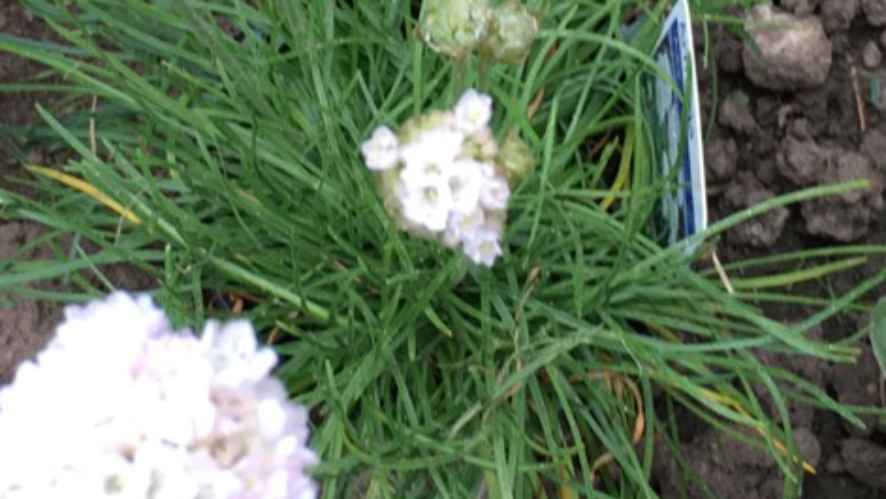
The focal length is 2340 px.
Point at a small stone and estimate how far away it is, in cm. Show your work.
Pixel: (785, 49)
Edge pixels: (745, 29), (826, 72)
Span in pixels = √((826 - 745)² + (72 - 29)²) = 92 px
True span ≈ 2.4 cm
Distance from the camera = focal length · true span / span in pixels = 2340 · 2.4 / 92 = 61.0 cm
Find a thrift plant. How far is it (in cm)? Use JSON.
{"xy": [330, 179], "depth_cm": 57.4}
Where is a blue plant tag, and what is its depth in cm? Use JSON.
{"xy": [678, 130], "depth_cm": 57.8}
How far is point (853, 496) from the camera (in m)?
0.60
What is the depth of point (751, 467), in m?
0.60
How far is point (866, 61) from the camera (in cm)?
62.8
